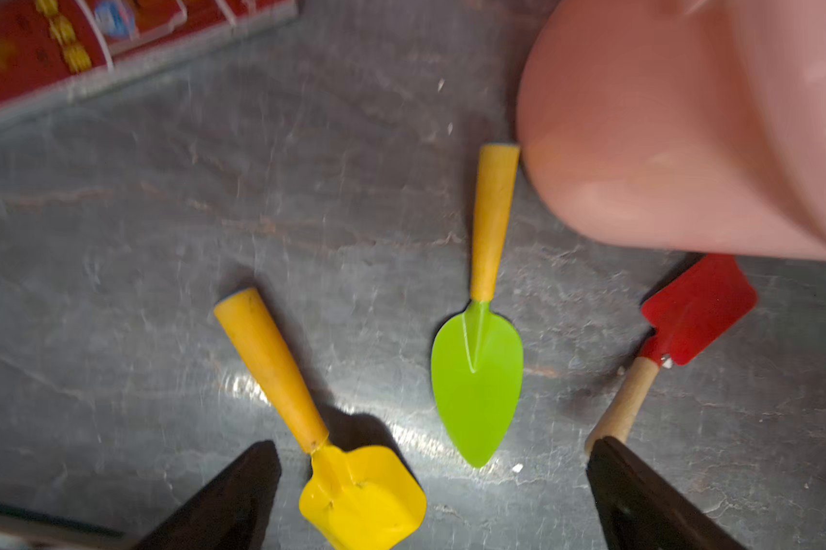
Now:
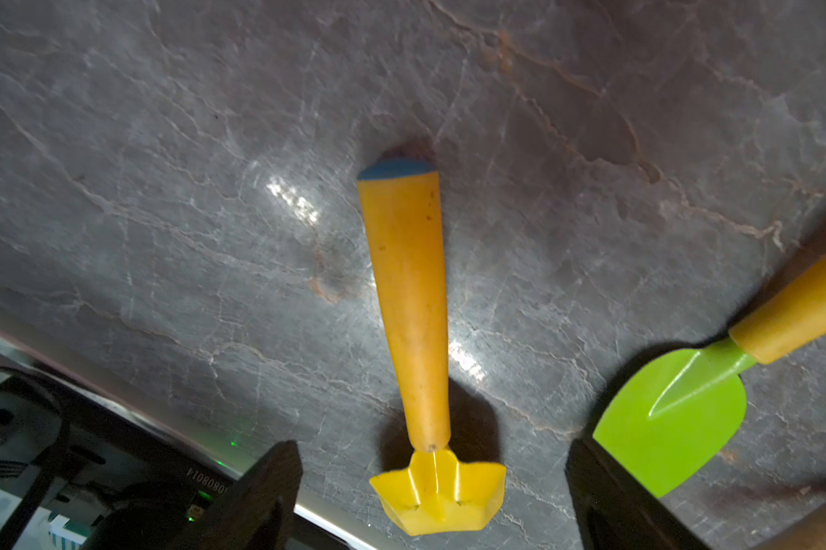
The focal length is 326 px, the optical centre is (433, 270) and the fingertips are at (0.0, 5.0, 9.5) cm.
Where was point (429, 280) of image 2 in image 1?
[266, 340]
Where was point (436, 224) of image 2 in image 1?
[261, 312]
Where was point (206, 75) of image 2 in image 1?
[127, 298]
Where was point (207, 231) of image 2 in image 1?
[144, 382]
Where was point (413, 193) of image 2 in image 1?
[239, 301]
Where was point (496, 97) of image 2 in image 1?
[275, 245]
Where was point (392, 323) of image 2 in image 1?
[255, 373]
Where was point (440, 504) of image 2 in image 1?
[346, 493]
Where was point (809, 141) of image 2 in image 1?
[433, 196]
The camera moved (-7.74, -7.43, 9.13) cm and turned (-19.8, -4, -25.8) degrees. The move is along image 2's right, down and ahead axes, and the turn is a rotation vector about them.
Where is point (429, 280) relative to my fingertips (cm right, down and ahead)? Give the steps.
In image 1: (266, 340)
Lens distortion: small
Corrected for the turn = (266, 340) rotated by (19.8, 4, 25.8) degrees = (301, 155)
Shift in x = 301 - 429 = -128 px
Pixels from centre = 301 - 433 = -132 px
Depth = (focal length * move right - pixels from centre * move ahead) / shift = (326 * (-7.74) - (-132) * 9.13) / (-128) = (-2523.24 - (-1205.16)) / (-128) = -1318.08 / (-128) = 10.3 cm
Right of the camera = (x - centre x) * depth / focal length = (429 - 433) * 10.3 / 326 = -0.1 cm
Down from the camera = (y - centre y) * depth / focal length = (280 - 270) * 10.3 / 326 = 0.3 cm
From the fingertips = (right, down, depth) - fingertips = (-0.1, 0.3, 10.3) - (0.0, 5.0, 9.5) = (-0.1, -4.7, 0.8) cm
Between the fingers? no
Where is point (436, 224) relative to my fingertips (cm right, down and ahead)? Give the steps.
In image 1: (261, 312)
Lens distortion: small
Corrected for the turn = (261, 312) rotated by (19.8, 4, 25.8) degrees = (304, 125)
Shift in x = 304 - 436 = -132 px
Pixels from centre = 304 - 433 = -129 px
Depth = (focal length * move right - pixels from centre * move ahead) / shift = (326 * (-7.74) - (-129) * 9.13) / (-132) = (-2523.24 - (-1177.77)) / (-132) = -1345.47 / (-132) = 10.2 cm
Right of the camera = (x - centre x) * depth / focal length = (436 - 433) * 10.2 / 326 = 0.1 cm
Down from the camera = (y - centre y) * depth / focal length = (224 - 270) * 10.2 / 326 = -1.4 cm
From the fingertips = (right, down, depth) - fingertips = (0.1, -1.4, 10.2) - (0.0, 5.0, 9.5) = (0.1, -6.4, 0.7) cm
Between the fingers? no
